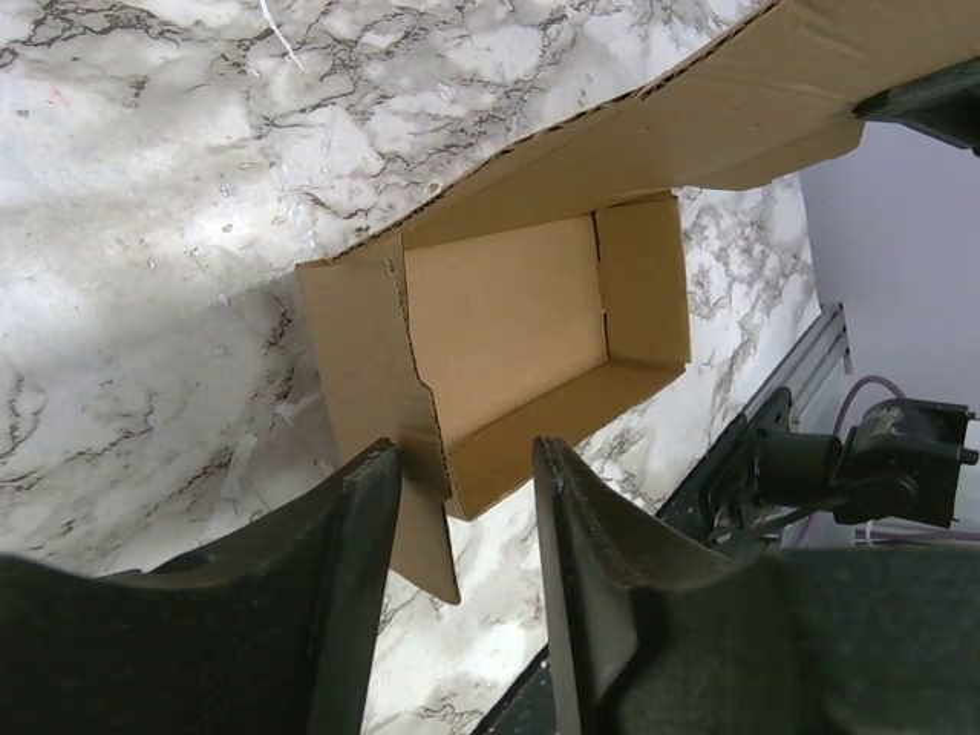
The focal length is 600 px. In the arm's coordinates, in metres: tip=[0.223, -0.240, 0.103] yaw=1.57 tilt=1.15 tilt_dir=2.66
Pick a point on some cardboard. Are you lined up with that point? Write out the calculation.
Cardboard: at (515, 313)
Spot straight below the gripper: (287, 440)
Error right in the image ≈ 0.113 m
Error up in the image ≈ 0.058 m
Image right, in the arm's axes = (cos(yaw), sin(yaw)) = (cos(1.57), sin(1.57)) = (0.001, 1.000)
Image up, in the arm's axes = (-sin(yaw), cos(yaw)) = (-1.000, 0.001)
Move = error right × image right + error up × image up = 0.113 × (0.001, 1.000) + 0.058 × (-1.000, 0.001) = (-0.058, 0.113) m
Goal = tip + move = (0.223, -0.240) + (-0.058, 0.113) = (0.165, -0.127) m
Distance to move = √((-0.058)² + 0.113²) = 0.127 m
Lined up (within 0.02 m)? 0.127 ≥ 0.02, so no
